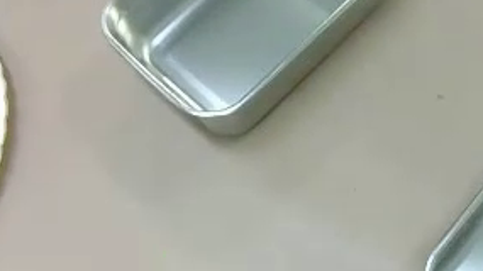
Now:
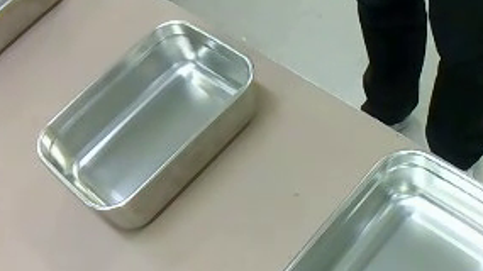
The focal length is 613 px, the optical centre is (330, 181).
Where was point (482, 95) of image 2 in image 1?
out of view
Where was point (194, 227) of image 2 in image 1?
[311, 139]
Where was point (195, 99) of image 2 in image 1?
out of view
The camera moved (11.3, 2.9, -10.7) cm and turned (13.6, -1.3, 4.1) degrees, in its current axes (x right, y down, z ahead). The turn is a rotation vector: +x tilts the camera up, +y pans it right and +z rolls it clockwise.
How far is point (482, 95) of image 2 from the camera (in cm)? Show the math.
Match in image 1: out of view, so can't triangulate
Depth by eye: about 123.1 cm
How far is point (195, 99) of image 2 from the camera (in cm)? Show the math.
Match in image 1: out of view, so can't triangulate
Depth by eye: about 57.1 cm
